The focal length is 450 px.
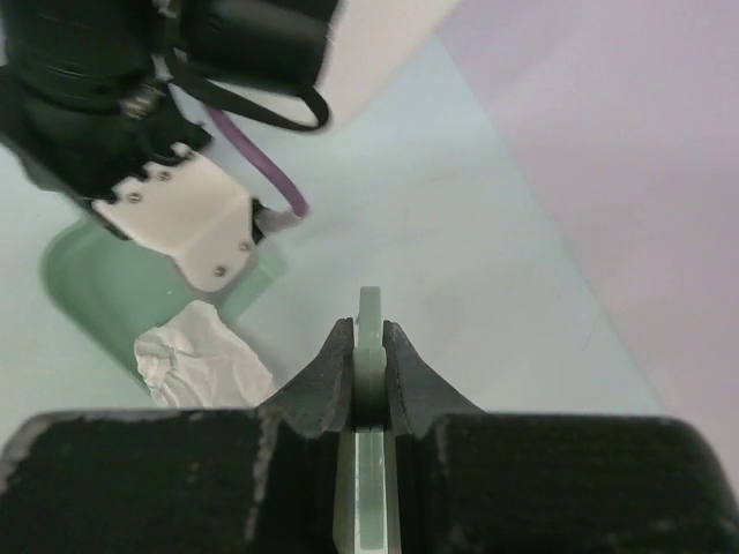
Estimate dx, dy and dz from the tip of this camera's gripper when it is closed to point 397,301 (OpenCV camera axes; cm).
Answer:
(2.3, 0.4, 28.9)

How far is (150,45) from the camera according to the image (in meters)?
0.193

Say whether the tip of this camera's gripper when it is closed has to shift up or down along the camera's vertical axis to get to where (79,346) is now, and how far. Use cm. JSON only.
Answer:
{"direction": "down", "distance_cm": 3.0}

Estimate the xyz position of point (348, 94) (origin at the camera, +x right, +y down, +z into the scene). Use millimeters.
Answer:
(-24, -171, 412)

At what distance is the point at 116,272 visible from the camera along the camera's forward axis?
34.1cm

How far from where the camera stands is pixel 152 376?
12.83 inches

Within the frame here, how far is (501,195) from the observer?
55.9cm

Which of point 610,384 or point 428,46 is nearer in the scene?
point 610,384

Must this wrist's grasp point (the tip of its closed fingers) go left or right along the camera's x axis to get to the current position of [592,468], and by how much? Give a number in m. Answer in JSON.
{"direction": "right", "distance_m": 0.017}

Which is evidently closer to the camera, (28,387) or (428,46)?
(28,387)

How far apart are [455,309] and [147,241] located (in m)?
0.320

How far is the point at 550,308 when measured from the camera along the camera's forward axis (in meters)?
0.525

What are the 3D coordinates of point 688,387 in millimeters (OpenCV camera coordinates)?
(367, 125, 522)

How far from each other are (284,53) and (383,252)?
0.920ft

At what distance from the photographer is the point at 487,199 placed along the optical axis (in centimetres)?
54.7

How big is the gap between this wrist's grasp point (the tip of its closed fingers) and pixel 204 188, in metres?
0.136

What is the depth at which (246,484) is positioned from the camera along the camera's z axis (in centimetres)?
3.2

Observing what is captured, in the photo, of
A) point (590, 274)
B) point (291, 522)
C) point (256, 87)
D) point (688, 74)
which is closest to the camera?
point (291, 522)

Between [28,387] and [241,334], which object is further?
[241,334]

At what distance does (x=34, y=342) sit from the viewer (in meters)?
0.304

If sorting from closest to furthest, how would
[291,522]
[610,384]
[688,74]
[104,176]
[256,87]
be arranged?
[291,522]
[256,87]
[104,176]
[688,74]
[610,384]

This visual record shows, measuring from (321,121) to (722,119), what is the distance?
1.365 ft

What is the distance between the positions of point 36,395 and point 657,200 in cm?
58.2

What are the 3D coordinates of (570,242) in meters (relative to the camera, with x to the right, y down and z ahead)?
(0.251, -0.048, 0.576)

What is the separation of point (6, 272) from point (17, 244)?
2.3cm

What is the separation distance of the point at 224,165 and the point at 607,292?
46.9 centimetres

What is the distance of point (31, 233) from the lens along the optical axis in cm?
32.6
